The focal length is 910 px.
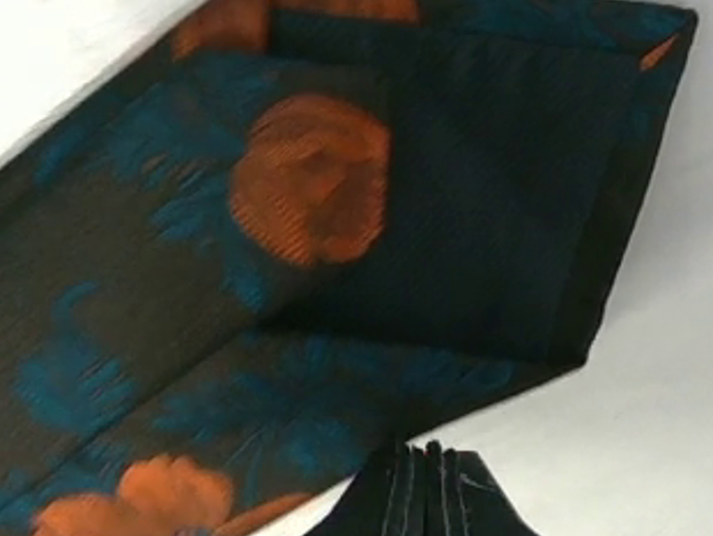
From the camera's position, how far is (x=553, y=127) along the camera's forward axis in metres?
0.123

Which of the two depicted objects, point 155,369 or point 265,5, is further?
point 155,369

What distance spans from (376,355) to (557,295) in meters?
0.030

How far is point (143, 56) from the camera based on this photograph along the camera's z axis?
0.120 metres

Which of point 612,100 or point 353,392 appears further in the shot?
point 353,392

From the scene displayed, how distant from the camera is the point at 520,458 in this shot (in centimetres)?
16.9

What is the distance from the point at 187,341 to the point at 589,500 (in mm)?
90

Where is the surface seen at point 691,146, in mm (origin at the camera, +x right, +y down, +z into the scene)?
(51, -19, 135)

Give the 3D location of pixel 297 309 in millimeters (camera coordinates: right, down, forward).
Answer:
(-8, 6, 135)

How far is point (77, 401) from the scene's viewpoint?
0.464ft

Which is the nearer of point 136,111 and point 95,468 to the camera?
point 136,111

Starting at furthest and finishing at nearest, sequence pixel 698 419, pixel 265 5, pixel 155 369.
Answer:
pixel 698 419 → pixel 155 369 → pixel 265 5

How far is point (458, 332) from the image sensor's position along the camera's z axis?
0.458 ft

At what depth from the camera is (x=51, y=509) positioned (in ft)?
0.505

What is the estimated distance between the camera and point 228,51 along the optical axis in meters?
0.115

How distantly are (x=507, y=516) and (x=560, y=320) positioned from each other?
0.048 metres

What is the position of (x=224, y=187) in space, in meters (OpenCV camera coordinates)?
(-0.017, -0.011, 0.123)

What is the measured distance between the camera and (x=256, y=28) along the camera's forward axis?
11.6 cm

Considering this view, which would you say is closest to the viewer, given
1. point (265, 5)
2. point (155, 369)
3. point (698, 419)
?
point (265, 5)

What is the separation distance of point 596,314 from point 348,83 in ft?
0.195

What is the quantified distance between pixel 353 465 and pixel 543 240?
0.168 feet

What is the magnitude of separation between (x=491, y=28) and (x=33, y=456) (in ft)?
0.318

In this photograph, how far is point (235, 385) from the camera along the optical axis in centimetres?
14.1
